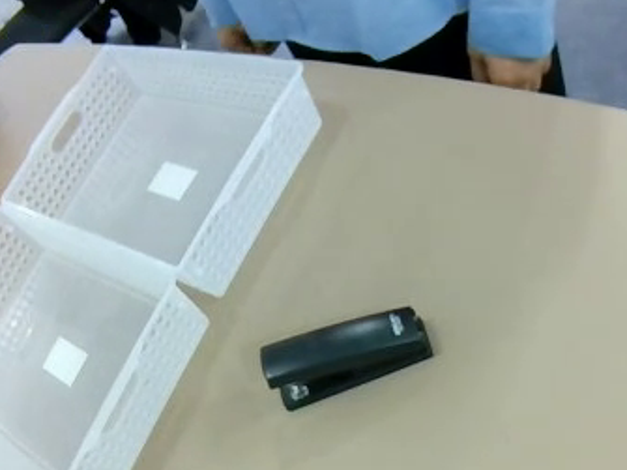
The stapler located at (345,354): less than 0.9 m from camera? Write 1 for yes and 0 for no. 1
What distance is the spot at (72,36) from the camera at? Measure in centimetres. About 251.7 cm.
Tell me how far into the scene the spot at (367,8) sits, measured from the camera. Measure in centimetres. Somewhere near 63.9 cm.
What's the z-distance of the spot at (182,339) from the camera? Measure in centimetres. Close to 54.4 cm.
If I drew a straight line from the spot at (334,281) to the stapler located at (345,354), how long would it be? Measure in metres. About 0.097 m.
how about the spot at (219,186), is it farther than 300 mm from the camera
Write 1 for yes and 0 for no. 1
